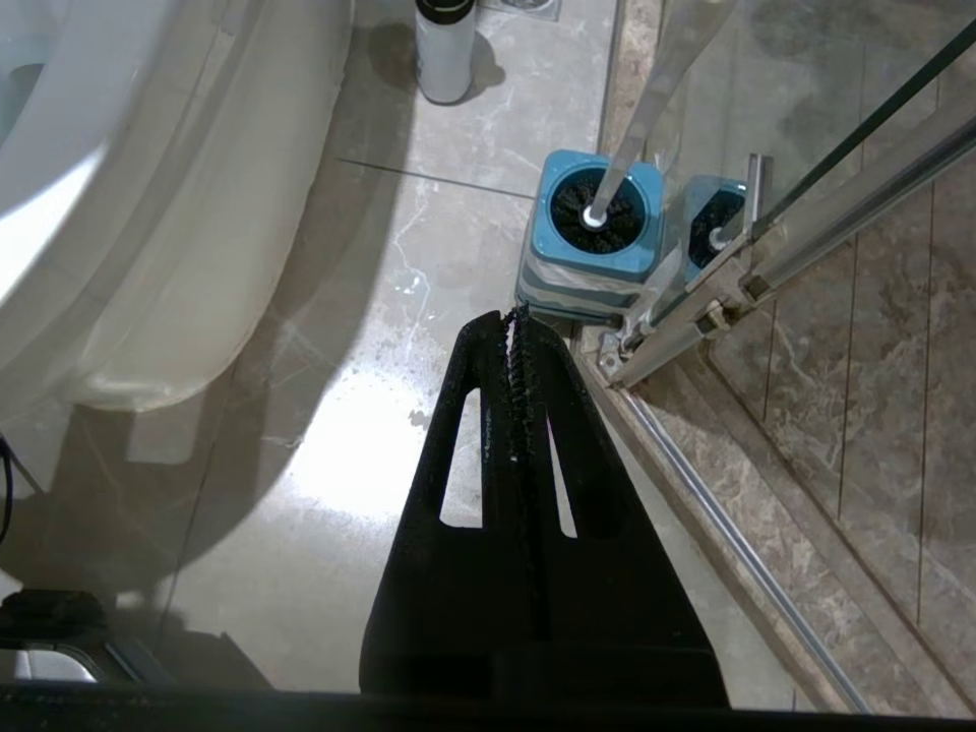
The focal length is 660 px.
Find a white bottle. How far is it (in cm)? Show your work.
Location: (445, 87)
Edge pixels: (417, 51), (472, 51)
Apparent span = 472 − 417 = 55 px
Physical span ≈ 5.5 cm
Distance from the camera = focal length × physical span / apparent span = 660 × 5.5 / 55 = 66.0 cm
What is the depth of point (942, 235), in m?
0.686
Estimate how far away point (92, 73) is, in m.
0.288
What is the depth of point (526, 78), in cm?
74.2
